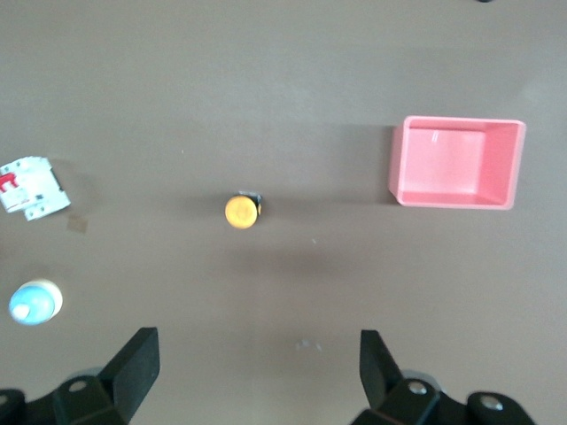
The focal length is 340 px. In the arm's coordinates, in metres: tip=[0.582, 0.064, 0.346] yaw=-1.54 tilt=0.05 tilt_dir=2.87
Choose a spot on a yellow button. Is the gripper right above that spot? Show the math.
Yellow button: at (241, 212)
Where the gripper would land: (279, 216)
Gap right in the picture ≈ -0.044 m
Gap up in the picture ≈ 0.020 m
Picture right, in the arm's axes = (cos(yaw), sin(yaw)) = (cos(-1.54), sin(-1.54)) = (0.031, -1.000)
Picture up, in the arm's axes = (-sin(yaw), cos(yaw)) = (1.000, 0.031)
Move = gap right * picture right + gap up * picture up = -0.044 * (0.031, -1.000) + 0.020 * (1.000, 0.031) = (0.019, 0.045) m
Goal = tip + move = (0.582, 0.064) + (0.019, 0.045) = (0.601, 0.109) m
Length of the move = sqrt(0.019^2 + 0.045^2) = 0.049 m
Lined up (within 0.02 m)? 0.049 >= 0.02, so no
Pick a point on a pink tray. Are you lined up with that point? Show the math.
Pink tray: at (452, 163)
Where the gripper would land: (279, 216)
Gap right in the picture ≈ 0.248 m
Gap up in the picture ≈ 0.075 m
Picture right, in the arm's axes = (cos(yaw), sin(yaw)) = (cos(-1.54), sin(-1.54)) = (0.031, -1.000)
Picture up, in the arm's axes = (-sin(yaw), cos(yaw)) = (1.000, 0.031)
Move = gap right * picture right + gap up * picture up = 0.248 * (0.031, -1.000) + 0.075 * (1.000, 0.031) = (0.083, -0.246) m
Goal = tip + move = (0.582, 0.064) + (0.083, -0.246) = (0.665, -0.182) m
Length of the move = sqrt(0.083^2 + (-0.246)^2) = 0.260 m
Lined up (within 0.02 m)? 0.260 >= 0.02, so no
